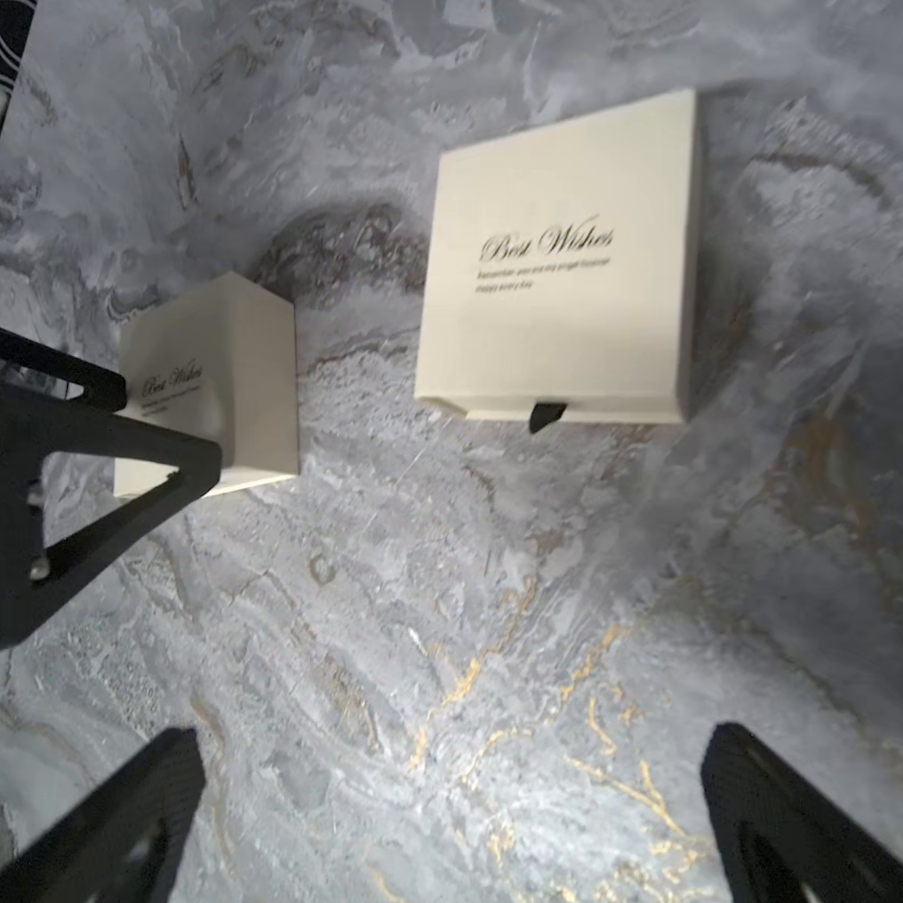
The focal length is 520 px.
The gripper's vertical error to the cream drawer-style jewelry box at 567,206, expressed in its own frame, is 8.1 centimetres up.
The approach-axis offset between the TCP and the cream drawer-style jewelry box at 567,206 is 10.6 centimetres.
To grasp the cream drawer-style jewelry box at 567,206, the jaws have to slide right.
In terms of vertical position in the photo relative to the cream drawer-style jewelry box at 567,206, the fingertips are further down.
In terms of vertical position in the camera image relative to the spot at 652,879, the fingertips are further up.
